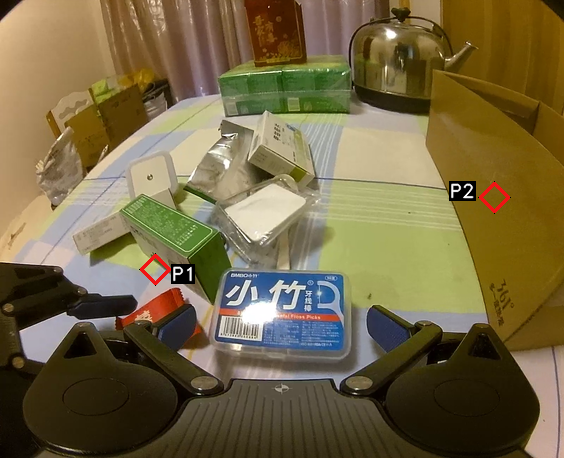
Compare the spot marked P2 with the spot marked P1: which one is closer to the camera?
The spot marked P2 is closer.

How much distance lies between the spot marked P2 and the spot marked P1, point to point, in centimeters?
My estimate is 30.1 cm.

